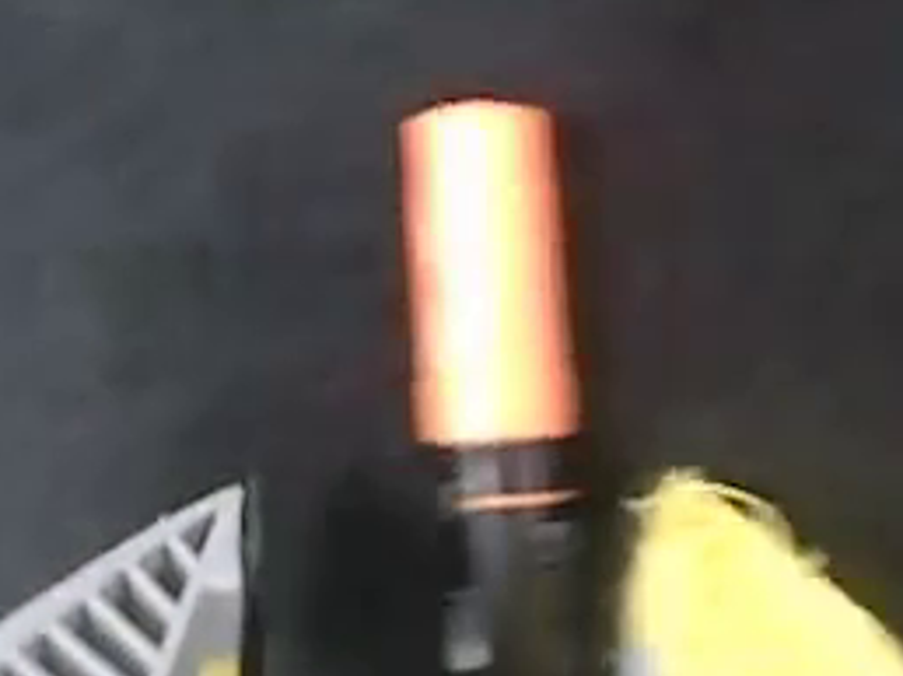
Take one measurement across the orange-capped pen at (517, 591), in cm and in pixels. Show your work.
True size ≈ 1.0 cm
Opposite edges: (448, 597), (581, 586)
Size in pixels = sqrt((581 - 448)^2 + (597 - 586)^2) = 133 px
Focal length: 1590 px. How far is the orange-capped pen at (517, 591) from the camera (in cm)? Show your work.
Distance = focal length * true size / size in pixels = 1590 * 1.0 / 133 = 12.0 cm
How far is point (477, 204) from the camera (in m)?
0.125
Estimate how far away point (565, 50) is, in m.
0.132
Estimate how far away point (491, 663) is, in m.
0.116
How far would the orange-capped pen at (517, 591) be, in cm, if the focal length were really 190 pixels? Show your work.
Distance = focal length * true size / size in pixels = 190 * 1.0 / 133 = 1.4 cm
